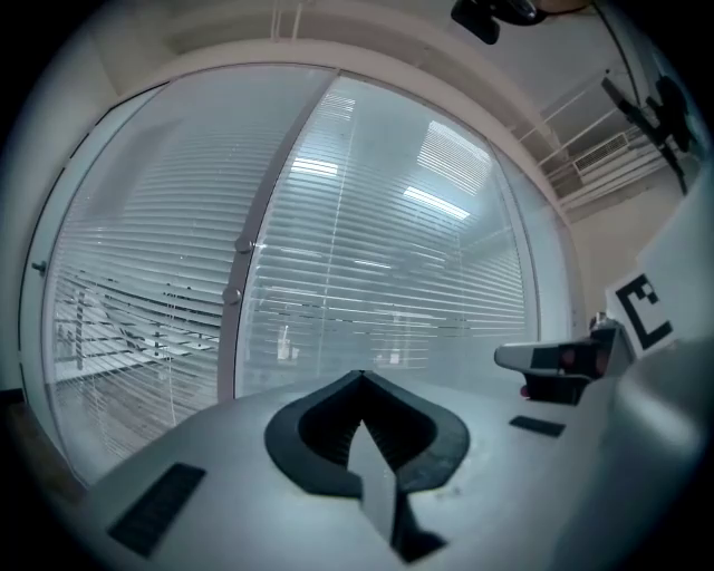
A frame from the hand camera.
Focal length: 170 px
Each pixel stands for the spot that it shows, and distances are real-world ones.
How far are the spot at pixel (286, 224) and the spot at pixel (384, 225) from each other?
0.226 meters
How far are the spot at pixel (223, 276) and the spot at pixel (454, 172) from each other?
0.806 meters
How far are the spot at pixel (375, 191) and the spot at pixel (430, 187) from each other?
0.205 meters
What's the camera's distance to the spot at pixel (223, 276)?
0.260 meters
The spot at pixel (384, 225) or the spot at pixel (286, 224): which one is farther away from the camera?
The spot at pixel (384, 225)
